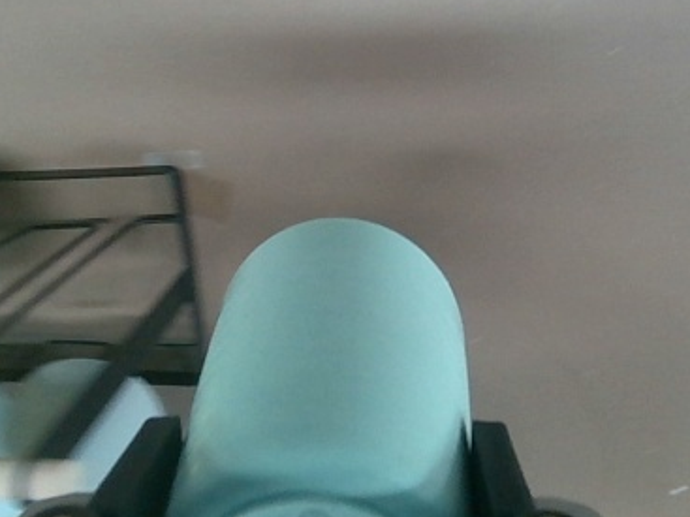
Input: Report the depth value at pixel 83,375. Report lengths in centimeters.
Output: 32.6 cm.
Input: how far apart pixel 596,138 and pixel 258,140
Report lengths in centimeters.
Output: 17.7 cm.
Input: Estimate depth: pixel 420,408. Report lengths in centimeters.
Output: 15.0 cm.
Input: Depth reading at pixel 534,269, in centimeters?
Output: 39.9 cm.
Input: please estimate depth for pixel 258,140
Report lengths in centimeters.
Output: 38.6 cm.
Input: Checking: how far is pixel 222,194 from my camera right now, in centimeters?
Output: 40.1 cm.
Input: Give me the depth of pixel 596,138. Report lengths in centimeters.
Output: 36.5 cm.
